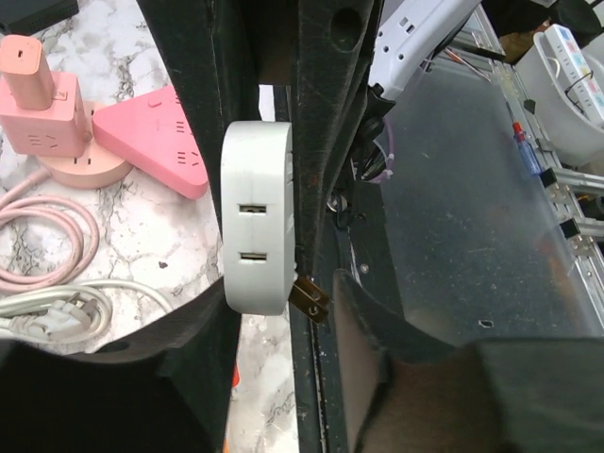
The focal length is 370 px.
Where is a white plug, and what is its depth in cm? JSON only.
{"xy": [257, 172], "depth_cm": 9.3}
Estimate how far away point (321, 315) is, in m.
0.13
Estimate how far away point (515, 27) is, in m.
1.23
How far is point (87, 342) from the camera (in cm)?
34.3
